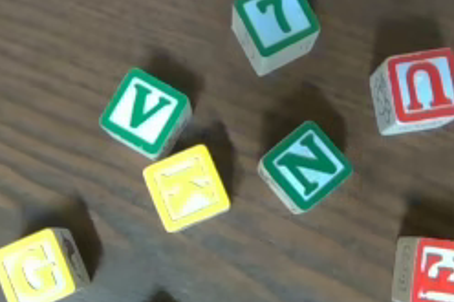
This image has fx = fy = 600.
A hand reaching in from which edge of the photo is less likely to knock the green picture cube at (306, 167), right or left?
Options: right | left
left
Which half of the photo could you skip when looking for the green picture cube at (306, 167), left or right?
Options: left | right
left
